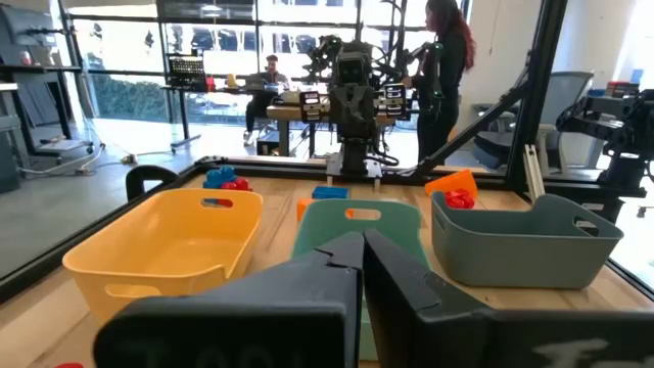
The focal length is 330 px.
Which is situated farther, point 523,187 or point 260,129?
point 260,129

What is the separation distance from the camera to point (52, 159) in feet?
11.133

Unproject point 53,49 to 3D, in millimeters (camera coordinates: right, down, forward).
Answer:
(-2810, -1394, 3322)

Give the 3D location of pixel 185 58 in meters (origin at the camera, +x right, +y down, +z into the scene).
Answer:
(-1.560, -1.379, 3.538)

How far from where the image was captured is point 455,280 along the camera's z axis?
0.419 m

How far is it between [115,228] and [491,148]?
2.626m

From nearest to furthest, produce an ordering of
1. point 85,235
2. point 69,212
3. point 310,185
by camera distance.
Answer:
point 85,235, point 310,185, point 69,212

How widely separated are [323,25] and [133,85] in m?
2.410

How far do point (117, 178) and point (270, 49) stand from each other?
211.8cm

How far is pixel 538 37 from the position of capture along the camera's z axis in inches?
26.16

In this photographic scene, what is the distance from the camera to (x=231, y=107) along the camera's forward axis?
407.6 centimetres

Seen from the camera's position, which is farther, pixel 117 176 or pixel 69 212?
pixel 117 176

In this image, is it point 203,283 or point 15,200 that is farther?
point 15,200

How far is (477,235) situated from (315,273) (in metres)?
0.348

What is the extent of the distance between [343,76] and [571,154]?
398.4 cm

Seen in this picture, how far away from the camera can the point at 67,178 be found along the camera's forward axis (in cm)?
311.8

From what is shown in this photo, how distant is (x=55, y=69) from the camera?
3.240 m

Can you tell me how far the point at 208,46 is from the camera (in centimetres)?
380.2

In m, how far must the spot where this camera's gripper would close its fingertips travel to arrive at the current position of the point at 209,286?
0.227

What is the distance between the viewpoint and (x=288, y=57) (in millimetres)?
3701

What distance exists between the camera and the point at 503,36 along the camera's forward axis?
389.4 cm

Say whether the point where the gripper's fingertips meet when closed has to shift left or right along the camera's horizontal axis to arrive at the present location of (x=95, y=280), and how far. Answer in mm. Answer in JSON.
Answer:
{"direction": "left", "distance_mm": 208}

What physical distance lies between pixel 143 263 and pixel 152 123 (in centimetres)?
438.4

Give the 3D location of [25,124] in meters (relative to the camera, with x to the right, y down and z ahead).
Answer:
(-2.986, -0.613, 3.200)

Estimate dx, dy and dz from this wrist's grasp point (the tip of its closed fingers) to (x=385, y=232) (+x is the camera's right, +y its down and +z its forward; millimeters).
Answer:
(65, 43, 339)

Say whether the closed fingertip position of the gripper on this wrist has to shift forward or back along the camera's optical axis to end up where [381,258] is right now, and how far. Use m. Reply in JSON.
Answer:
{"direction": "back", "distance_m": 0.028}

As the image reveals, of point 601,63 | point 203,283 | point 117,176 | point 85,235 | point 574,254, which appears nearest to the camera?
point 203,283
